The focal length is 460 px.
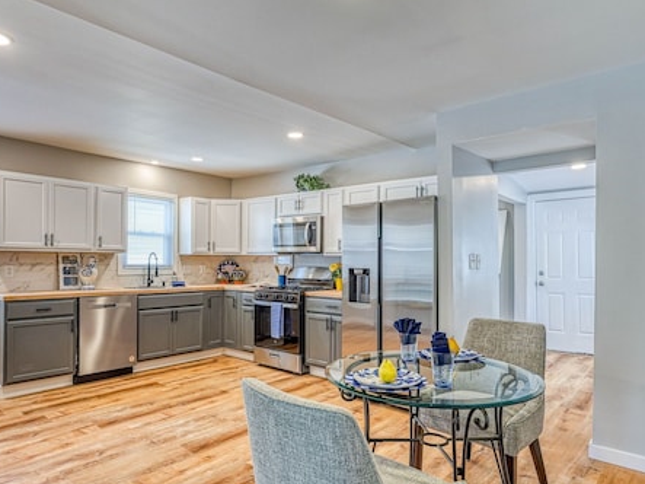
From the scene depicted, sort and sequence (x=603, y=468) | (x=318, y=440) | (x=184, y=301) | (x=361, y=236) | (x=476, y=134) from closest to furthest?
(x=318, y=440), (x=603, y=468), (x=476, y=134), (x=361, y=236), (x=184, y=301)

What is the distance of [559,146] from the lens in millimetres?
3818

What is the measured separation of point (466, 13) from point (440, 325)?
2362mm

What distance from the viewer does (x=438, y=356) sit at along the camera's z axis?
202 cm

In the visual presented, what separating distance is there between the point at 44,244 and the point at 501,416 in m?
4.44

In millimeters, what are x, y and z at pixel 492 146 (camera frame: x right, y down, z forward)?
(1391, -776, 3832)

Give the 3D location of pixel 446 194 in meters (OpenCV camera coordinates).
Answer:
(1.01, -0.38, 3.79)

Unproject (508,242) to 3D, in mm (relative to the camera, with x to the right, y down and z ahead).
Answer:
(2596, 21, 6484)

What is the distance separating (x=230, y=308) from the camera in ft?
19.1

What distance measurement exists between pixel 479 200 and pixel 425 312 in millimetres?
1172

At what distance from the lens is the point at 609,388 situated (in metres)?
2.93

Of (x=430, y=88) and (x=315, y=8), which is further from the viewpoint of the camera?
(x=430, y=88)

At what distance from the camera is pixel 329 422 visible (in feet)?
3.77

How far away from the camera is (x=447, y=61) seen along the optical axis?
9.37ft

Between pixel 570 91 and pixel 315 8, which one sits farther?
pixel 570 91

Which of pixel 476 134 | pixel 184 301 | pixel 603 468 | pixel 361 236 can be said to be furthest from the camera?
pixel 184 301

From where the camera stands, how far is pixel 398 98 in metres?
3.49

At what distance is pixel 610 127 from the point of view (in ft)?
9.81

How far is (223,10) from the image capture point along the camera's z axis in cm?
226

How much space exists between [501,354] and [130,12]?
9.01 ft

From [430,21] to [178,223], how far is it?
4549 millimetres

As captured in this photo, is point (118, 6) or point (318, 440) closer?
point (318, 440)

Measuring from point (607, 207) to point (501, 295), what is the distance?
3608 mm
